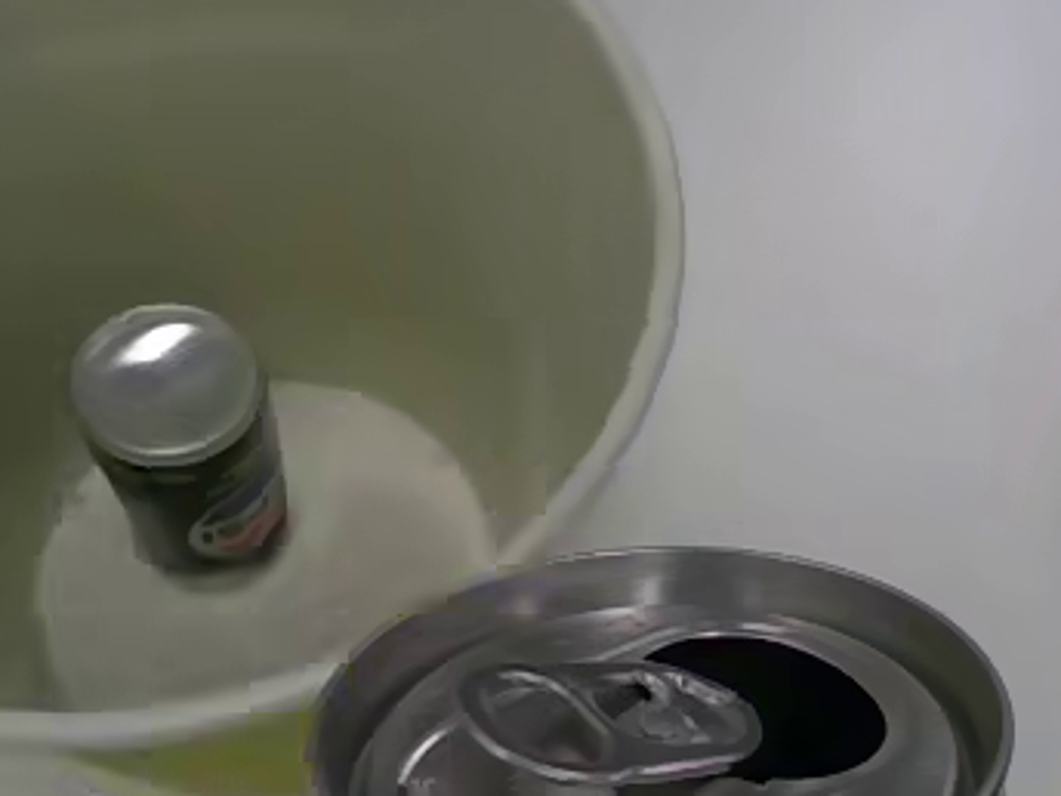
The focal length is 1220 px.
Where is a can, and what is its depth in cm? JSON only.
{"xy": [183, 424], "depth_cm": 33.1}
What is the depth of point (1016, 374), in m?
0.52
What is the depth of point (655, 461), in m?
0.47
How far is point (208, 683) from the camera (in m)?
0.41
